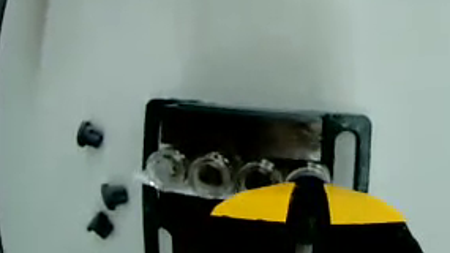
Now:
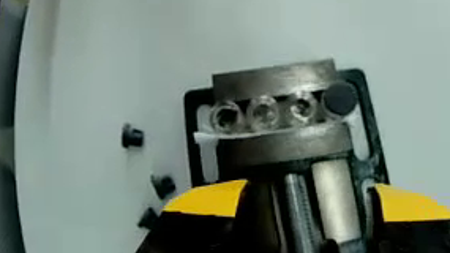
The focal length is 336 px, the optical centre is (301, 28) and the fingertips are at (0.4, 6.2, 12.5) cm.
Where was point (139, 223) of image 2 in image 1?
[88, 227]
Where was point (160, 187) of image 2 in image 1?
[109, 197]
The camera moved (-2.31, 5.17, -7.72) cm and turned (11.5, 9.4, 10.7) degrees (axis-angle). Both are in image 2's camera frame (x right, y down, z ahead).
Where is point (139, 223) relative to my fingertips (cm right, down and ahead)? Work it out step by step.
Same point in image 1: (88, 227)
Lens distortion: too large to triangulate
Depth by eye ≈ 18.8 cm
Right of the camera ≈ -11.4 cm
Down from the camera ≈ 13.7 cm
From the fingertips = (right, down, depth) - fingertips = (-11.4, 13.7, 18.8) - (0.4, 6.2, 12.5) = (-11.8, 7.5, 6.3) cm
If I closed now, would that point be between the fingertips? no
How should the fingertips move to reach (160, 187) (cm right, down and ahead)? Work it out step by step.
Same point in image 1: (109, 197)
Lens distortion: too large to triangulate
Depth by eye ≈ 20.0 cm
Right of the camera ≈ -9.8 cm
Down from the camera ≈ 11.0 cm
From the fingertips = (right, down, depth) - fingertips = (-9.8, 11.0, 20.0) - (0.4, 6.2, 12.5) = (-10.2, 4.8, 7.5) cm
If I closed now, would that point be between the fingertips? no
